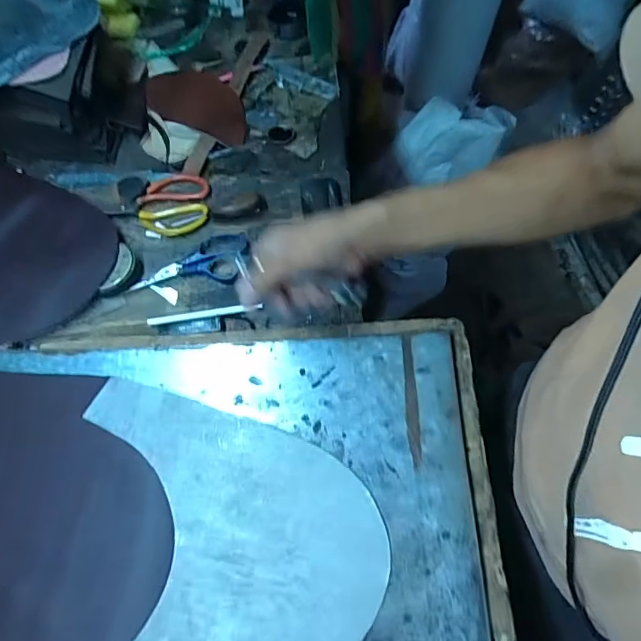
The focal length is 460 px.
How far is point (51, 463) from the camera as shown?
50.6cm

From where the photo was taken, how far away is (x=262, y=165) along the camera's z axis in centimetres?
69.4

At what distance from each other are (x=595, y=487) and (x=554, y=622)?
1.011 feet

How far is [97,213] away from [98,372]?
247mm

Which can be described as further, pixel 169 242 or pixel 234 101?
pixel 234 101

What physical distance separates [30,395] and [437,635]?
1.599 ft

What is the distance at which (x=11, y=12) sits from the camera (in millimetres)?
657

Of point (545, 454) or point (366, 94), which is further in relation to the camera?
point (366, 94)

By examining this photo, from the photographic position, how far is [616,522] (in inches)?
11.81

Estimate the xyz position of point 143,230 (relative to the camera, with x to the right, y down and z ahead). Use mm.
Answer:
(-245, -125, 641)

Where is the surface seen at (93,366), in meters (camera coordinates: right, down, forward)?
(-0.259, 0.053, 0.529)

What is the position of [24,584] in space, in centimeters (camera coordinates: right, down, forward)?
(-29.2, 26.1, 45.7)

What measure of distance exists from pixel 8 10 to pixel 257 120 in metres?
0.374

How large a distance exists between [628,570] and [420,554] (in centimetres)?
17.5

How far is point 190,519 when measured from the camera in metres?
0.454

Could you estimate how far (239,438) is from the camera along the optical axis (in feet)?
1.583

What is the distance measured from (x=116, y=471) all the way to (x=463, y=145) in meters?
0.925

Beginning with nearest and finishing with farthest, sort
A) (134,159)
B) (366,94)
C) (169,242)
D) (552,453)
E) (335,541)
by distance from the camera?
(552,453)
(335,541)
(169,242)
(134,159)
(366,94)

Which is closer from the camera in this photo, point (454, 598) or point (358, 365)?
point (454, 598)

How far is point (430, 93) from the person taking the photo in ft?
7.896

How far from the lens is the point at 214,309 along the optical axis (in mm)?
576

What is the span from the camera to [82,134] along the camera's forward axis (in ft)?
2.252

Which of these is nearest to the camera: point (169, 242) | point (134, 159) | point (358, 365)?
point (358, 365)
